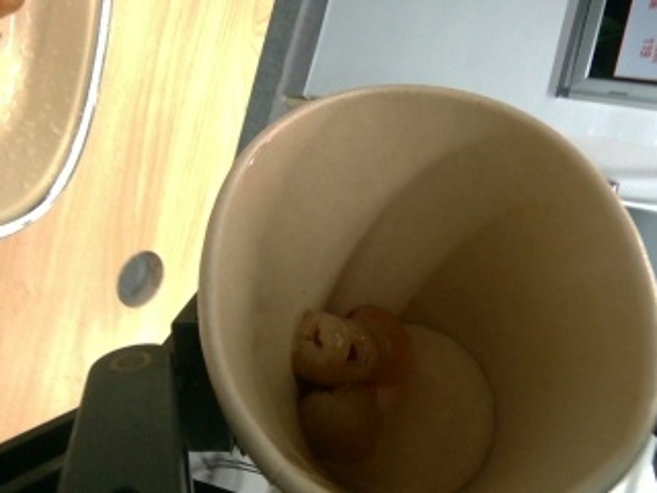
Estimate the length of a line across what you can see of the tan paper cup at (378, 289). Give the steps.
True size ≈ 7.5 cm
Edges: (200, 289), (655, 289)
Size in the image = 655 − 200 = 455 px
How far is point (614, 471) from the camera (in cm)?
6.0
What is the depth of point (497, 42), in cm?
138.9
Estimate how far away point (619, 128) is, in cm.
127.2
